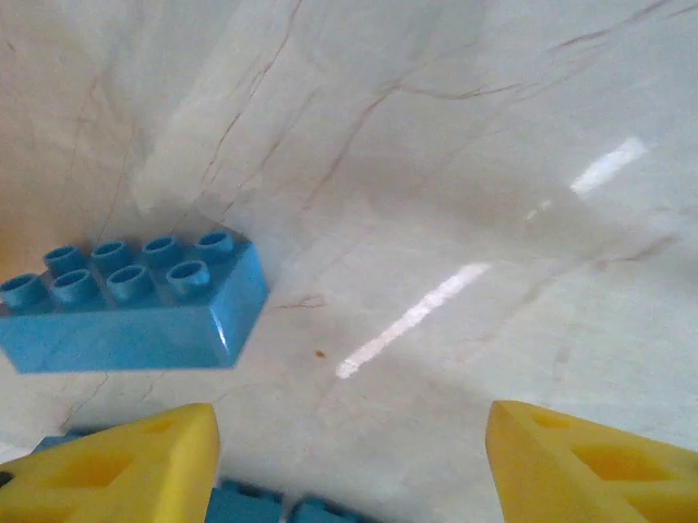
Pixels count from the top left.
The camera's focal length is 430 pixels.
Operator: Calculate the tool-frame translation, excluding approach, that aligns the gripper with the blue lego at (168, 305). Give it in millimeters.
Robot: left 42 millimeters, then up 21 millimeters
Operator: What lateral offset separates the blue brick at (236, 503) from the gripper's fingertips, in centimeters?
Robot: left 4.6 centimeters
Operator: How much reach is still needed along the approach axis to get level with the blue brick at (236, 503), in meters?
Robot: 0.045 meters
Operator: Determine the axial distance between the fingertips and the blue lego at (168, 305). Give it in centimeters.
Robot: 1.5 centimeters
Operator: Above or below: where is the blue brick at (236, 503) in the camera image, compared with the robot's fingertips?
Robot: below
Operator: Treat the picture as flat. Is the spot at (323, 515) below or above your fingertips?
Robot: below
